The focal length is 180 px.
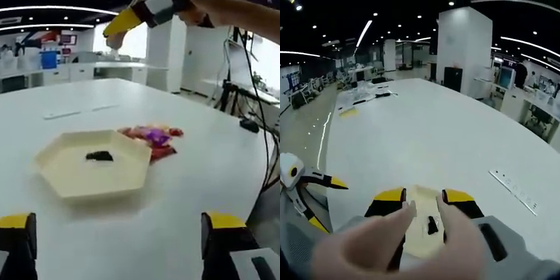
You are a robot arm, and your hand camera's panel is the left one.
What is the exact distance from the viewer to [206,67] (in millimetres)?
4244

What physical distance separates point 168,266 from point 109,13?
239.26 inches

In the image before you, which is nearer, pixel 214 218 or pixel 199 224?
pixel 214 218

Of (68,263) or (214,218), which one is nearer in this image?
(214,218)

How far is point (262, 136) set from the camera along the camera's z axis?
22.62 inches

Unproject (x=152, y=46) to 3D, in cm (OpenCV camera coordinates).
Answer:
(38.1, -234.8, 400.4)

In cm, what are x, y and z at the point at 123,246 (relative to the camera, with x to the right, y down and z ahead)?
(-1.7, 12.9, 18.4)

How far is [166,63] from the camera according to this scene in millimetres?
3900

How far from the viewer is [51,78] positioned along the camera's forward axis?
1.998 m

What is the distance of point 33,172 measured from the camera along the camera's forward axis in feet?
0.905

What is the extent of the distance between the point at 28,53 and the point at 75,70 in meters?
0.717

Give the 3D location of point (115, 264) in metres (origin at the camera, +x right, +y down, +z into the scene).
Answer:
(-0.023, 0.140, 0.160)

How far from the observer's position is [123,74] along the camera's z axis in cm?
299.6

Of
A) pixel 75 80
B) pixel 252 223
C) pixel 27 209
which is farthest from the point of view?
pixel 75 80

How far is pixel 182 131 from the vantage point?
50.0 cm

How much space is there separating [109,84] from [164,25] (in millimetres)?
3597

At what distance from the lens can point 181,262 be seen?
169 millimetres

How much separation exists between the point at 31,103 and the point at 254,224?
0.834 m

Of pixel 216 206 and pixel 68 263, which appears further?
pixel 216 206

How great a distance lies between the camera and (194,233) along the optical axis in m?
0.210

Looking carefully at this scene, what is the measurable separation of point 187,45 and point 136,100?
466.5 cm

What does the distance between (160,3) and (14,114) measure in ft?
1.938

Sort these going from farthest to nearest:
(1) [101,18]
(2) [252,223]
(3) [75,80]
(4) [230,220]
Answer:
(1) [101,18] → (3) [75,80] → (2) [252,223] → (4) [230,220]
